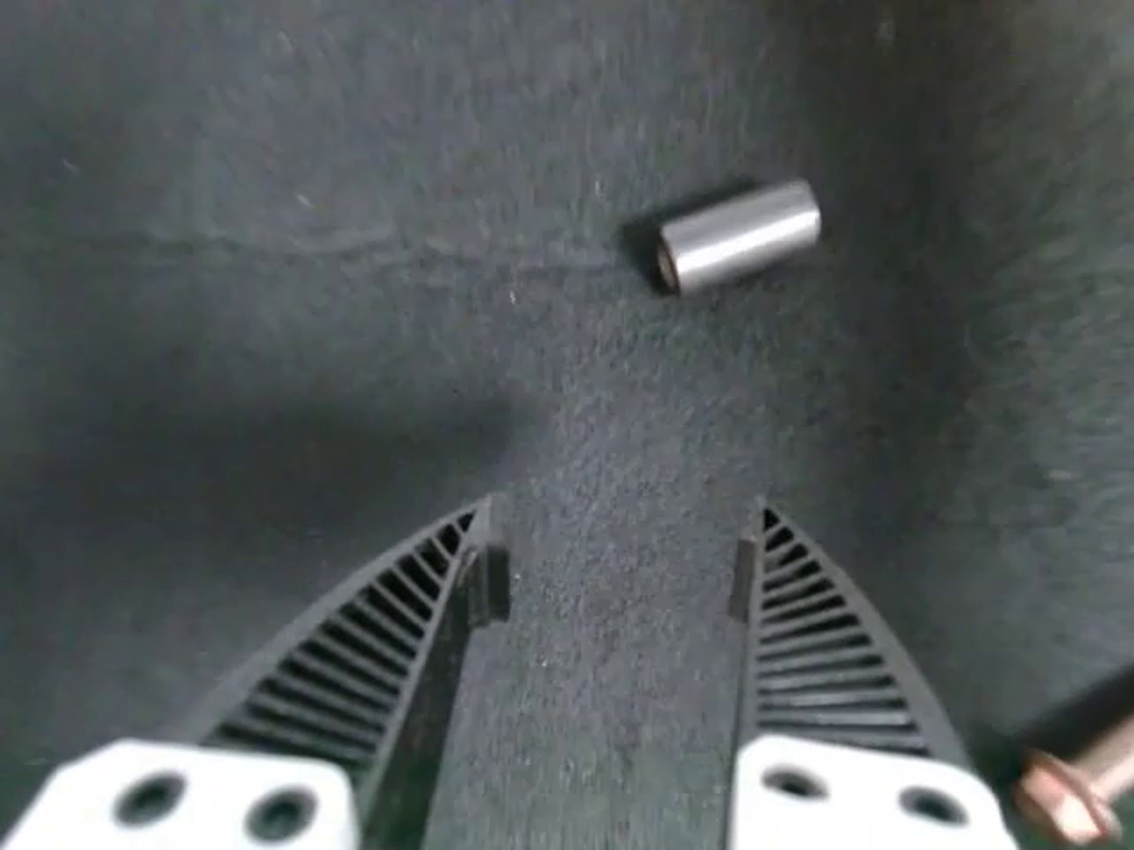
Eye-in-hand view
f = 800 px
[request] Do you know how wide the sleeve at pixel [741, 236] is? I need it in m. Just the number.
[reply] 0.017
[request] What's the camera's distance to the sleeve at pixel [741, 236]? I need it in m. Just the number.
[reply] 0.180
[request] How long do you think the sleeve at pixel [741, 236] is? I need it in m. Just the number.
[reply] 0.038
